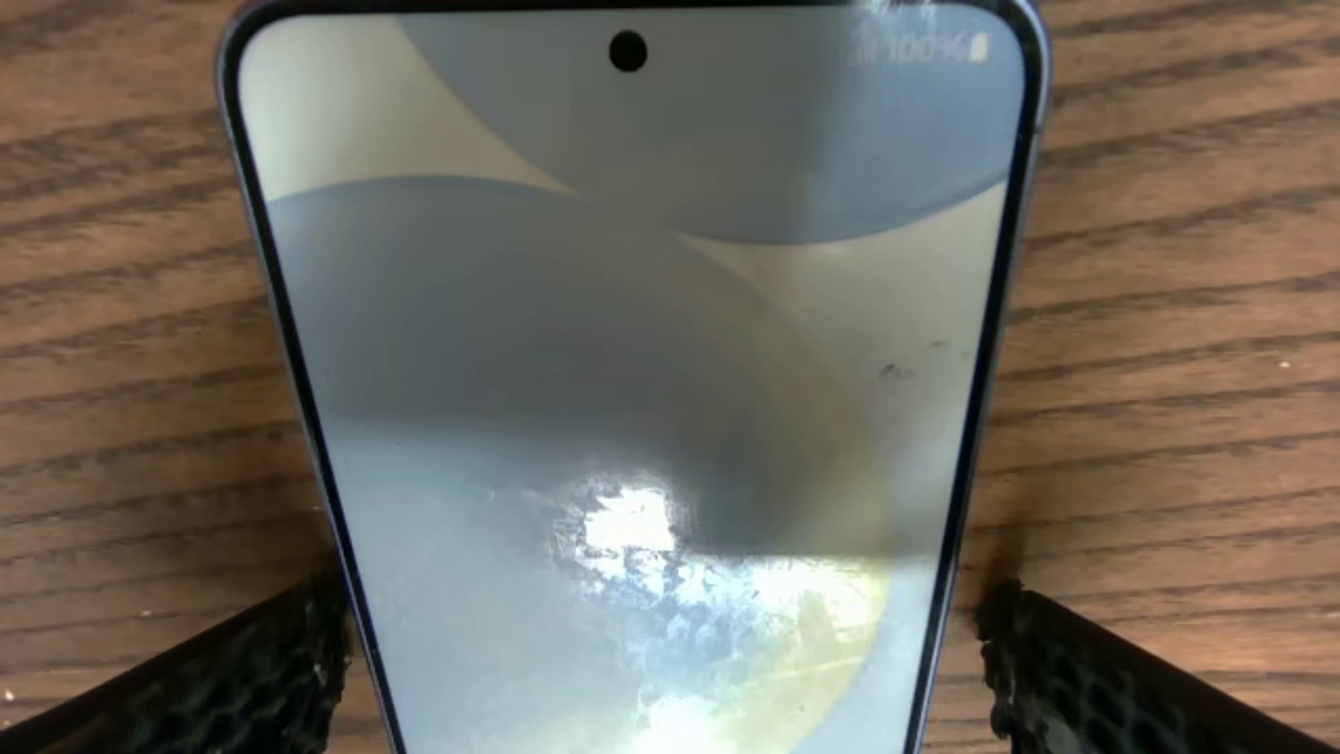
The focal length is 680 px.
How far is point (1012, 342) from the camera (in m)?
0.08
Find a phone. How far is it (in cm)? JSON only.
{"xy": [635, 220], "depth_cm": 6.6}
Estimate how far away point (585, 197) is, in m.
0.07
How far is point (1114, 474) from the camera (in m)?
0.09
